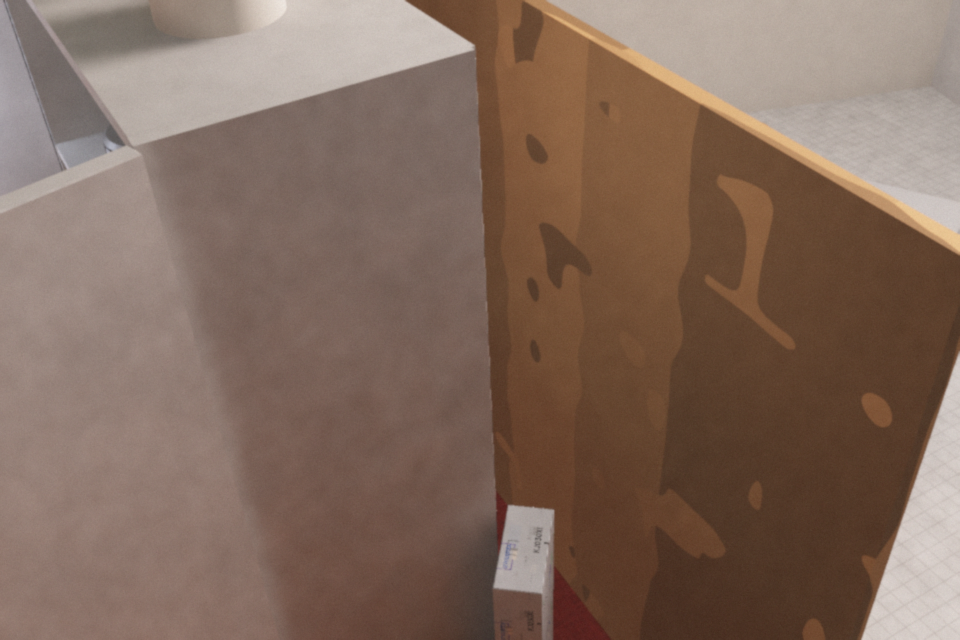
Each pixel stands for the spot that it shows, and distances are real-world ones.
measured distance point (4,627) to point (418,3)	992mm
point (467,563)/point (242,544) closer to camera	point (242,544)
point (418,3) range from camera	1329mm
estimated depth of point (4,627)	558mm
d(point (242,544), point (255,291))	193mm
point (744,469) depth from viewpoint	1009mm
